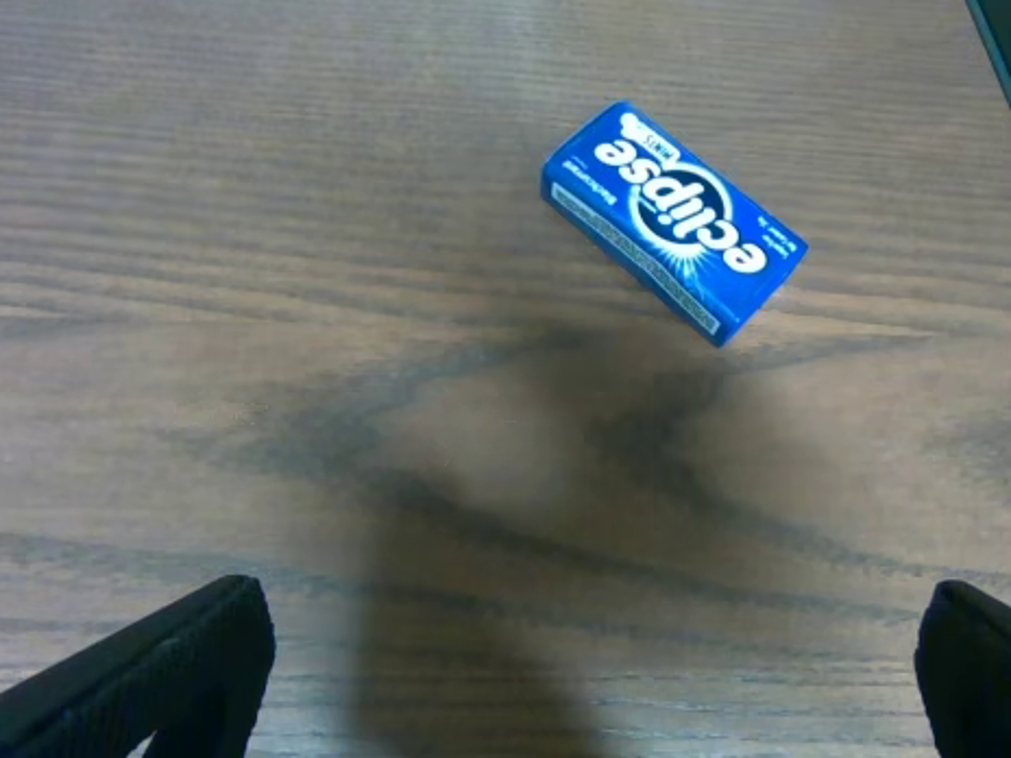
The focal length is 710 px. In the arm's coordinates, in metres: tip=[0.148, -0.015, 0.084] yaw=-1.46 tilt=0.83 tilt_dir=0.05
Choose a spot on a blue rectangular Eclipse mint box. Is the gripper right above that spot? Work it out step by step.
Blue rectangular Eclipse mint box: at (659, 210)
Going straight down, the gripper lands at: (558, 630)
Error right in the image: about 0.026 m
Error up in the image: about 0.117 m
Image right, in the arm's axes = (cos(yaw), sin(yaw)) = (cos(-1.46), sin(-1.46)) = (0.111, -0.994)
Image up, in the arm's axes = (-sin(yaw), cos(yaw)) = (0.994, 0.111)
Move = error right * image right + error up * image up = 0.026 * (0.111, -0.994) + 0.117 * (0.994, 0.111) = (0.119, -0.013) m
Target = tip + move = (0.148, -0.015) + (0.119, -0.013) = (0.267, -0.028) m
Length of the move = sqrt(0.119^2 + (-0.013)^2) = 0.120 m
Lined up (within 0.02 m)? 0.120 >= 0.02, so no
